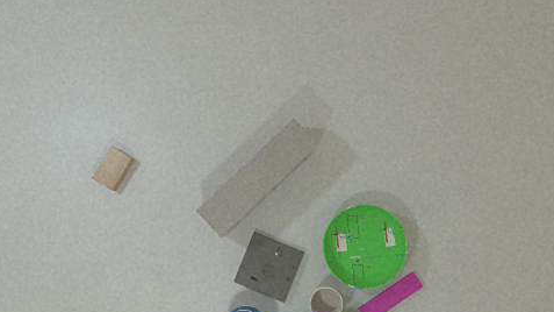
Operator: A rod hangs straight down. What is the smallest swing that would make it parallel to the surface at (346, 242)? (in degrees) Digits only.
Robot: 90
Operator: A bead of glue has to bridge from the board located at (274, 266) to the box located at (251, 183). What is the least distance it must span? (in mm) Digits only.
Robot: 29
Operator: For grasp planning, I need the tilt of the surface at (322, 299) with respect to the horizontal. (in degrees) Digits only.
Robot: 0
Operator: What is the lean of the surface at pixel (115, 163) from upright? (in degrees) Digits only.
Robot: 90
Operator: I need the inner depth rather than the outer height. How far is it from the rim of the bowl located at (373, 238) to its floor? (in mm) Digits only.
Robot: 36
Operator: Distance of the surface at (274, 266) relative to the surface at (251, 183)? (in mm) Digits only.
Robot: 166
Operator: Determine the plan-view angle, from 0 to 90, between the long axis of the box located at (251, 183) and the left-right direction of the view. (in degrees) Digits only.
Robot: 44
